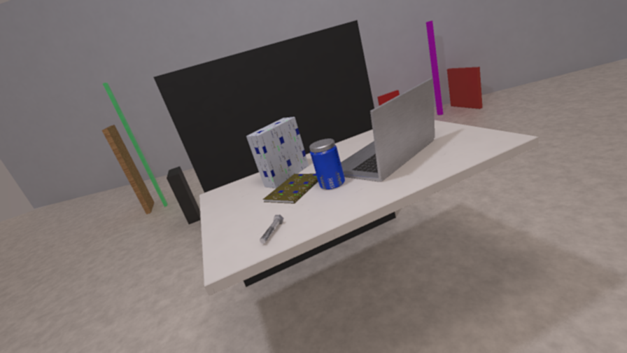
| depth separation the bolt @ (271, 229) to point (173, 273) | 51.1 in |
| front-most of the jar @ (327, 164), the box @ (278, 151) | the jar |
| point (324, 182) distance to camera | 36.9 in |
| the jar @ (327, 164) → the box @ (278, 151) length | 9.0 in |
